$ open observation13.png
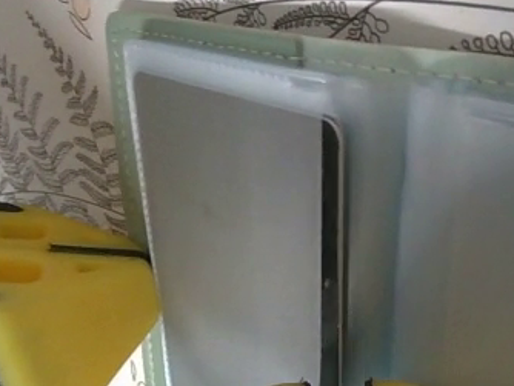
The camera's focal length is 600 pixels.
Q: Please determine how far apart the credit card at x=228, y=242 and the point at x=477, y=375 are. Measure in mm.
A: 52
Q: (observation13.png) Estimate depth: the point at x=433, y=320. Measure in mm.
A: 86
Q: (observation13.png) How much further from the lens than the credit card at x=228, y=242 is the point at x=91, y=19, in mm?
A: 26
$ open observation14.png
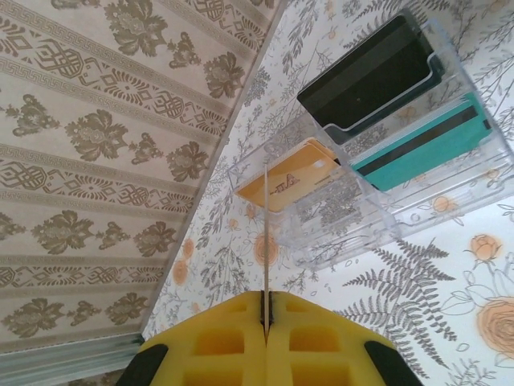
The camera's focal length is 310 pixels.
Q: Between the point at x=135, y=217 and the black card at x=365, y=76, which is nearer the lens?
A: black card at x=365, y=76
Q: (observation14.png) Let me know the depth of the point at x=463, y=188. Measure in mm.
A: 253
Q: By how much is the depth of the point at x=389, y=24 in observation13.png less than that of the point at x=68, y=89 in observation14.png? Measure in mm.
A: 271
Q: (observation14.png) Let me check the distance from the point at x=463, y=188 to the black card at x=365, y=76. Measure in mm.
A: 127
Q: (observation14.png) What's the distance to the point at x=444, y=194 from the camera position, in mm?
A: 261
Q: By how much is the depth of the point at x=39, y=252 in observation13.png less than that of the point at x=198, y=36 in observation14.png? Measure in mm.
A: 283
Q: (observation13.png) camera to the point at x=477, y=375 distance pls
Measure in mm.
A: 84
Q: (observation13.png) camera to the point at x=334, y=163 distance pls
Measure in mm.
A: 90
